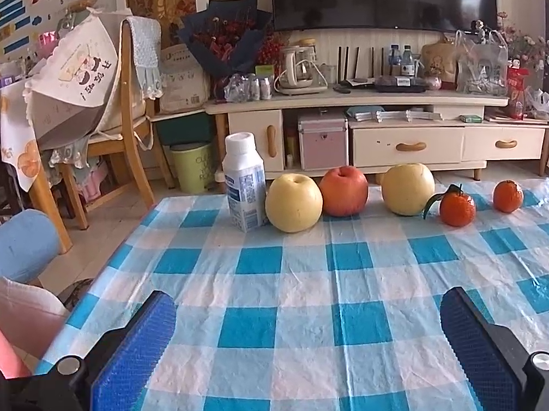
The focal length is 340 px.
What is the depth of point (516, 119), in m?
1.49
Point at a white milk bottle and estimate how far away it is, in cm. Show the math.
Location: (244, 182)
Edges: (238, 132), (251, 228)
Size in the image = sqrt((251 - 238)**2 + (228 - 132)**2) = 97 px
Actual size ~ 13.9 cm
Distance from the camera = focal length * actual size / size in the image = 340 * 13.9 / 97 = 48.7 cm
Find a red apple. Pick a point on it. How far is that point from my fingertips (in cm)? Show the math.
Where the fingertips would meet: pixel (309, 287), depth ~ 13.1 cm
Red apple: pixel (344, 191), depth ~ 48.3 cm
Forward = object depth - fingertip depth = 48.3 - 13.1 = 35.2 cm
Right of the fingertips ~ 4.9 cm
Down from the fingertips ~ -4.6 cm
Total distance = sqrt(forward**2 + right**2 + down**2) = sqrt(35.2**2 + 4.9**2 + (-4.6)**2) = 35.8 cm
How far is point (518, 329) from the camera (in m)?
0.28
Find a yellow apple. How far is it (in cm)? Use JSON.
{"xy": [293, 203], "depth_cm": 44.5}
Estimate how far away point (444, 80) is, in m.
1.58
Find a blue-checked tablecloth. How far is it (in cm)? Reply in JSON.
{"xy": [308, 330], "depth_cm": 31.4}
